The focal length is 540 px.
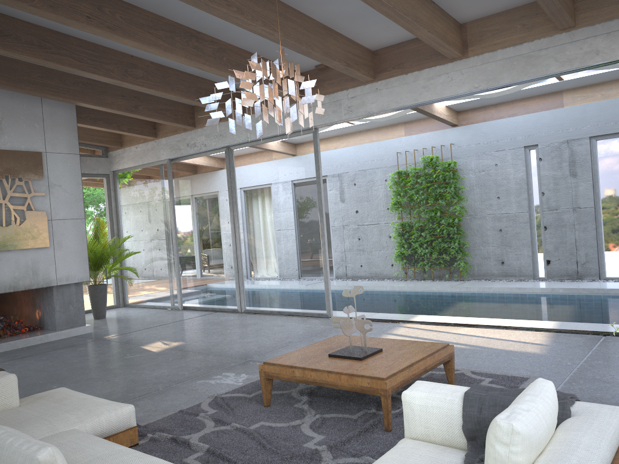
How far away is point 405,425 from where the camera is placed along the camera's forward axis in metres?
2.65

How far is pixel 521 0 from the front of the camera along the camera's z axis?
560 cm

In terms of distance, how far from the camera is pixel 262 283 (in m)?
8.52

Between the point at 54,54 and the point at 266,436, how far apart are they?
4889 millimetres

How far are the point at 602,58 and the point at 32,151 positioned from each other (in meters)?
7.11

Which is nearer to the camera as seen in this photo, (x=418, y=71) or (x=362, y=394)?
(x=362, y=394)

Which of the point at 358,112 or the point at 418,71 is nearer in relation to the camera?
the point at 418,71

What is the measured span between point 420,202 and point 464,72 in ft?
17.0

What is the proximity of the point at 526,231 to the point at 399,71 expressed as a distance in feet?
15.9

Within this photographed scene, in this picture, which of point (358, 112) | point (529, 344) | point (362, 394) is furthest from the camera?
point (358, 112)

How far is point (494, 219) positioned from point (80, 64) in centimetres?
763

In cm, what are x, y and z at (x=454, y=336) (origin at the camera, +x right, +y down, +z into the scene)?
(160, 116, 592)

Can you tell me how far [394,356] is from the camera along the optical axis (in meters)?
3.92

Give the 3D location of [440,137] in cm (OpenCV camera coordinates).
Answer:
(266, -192, 1090)

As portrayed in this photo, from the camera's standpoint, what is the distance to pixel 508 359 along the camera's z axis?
4849 mm

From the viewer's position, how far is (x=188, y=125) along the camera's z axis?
8.93 m

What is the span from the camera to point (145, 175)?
1013 cm

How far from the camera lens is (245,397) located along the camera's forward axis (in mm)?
4317

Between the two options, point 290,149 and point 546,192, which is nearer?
point 290,149

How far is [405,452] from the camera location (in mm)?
2393

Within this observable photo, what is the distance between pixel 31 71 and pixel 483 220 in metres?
8.04

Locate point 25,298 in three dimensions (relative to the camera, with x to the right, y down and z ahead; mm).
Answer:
(-4422, 1039, 8335)

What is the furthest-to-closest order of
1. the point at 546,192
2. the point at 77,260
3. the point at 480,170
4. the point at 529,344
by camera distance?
the point at 480,170
the point at 546,192
the point at 77,260
the point at 529,344
